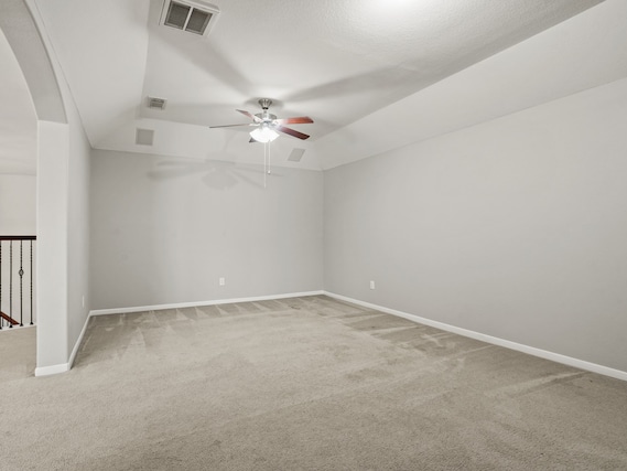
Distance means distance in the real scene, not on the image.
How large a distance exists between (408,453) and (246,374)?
149 cm

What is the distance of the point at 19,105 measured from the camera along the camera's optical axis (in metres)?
3.79

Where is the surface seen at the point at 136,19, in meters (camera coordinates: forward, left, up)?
(2.34, 1.23, 1.49)

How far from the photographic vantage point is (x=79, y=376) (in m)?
2.81

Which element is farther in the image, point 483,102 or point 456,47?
point 483,102

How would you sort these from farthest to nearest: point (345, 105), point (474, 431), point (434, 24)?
point (345, 105) → point (434, 24) → point (474, 431)

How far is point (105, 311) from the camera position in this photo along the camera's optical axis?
4902mm

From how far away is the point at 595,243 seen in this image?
314cm

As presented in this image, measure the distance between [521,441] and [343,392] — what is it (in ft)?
3.75

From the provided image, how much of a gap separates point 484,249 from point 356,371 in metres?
2.10

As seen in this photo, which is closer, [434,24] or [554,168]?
[434,24]

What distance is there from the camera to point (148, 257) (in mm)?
5207

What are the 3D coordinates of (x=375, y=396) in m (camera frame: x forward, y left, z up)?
(2.57, -0.45, -1.19)

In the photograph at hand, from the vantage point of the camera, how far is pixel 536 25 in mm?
2659

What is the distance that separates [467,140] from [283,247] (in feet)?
11.5

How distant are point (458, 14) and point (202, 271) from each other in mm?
4756

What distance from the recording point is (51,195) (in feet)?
9.38

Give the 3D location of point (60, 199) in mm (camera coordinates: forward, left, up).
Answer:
(2892, 2189, 313)

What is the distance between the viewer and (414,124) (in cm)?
443

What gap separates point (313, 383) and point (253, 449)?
929 mm

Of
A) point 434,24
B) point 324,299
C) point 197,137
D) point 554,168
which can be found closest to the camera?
point 434,24

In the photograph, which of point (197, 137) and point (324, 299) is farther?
point (324, 299)

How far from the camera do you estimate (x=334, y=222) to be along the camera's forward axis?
6443 millimetres
